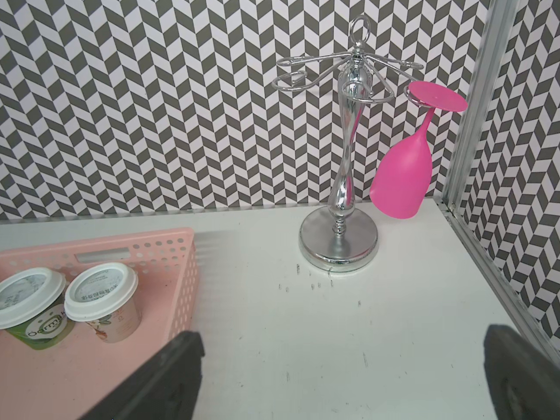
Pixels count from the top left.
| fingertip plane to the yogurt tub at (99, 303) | 17.2 centimeters |
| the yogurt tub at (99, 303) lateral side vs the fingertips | Left |
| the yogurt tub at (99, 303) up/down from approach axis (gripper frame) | 18.9 centimeters down |
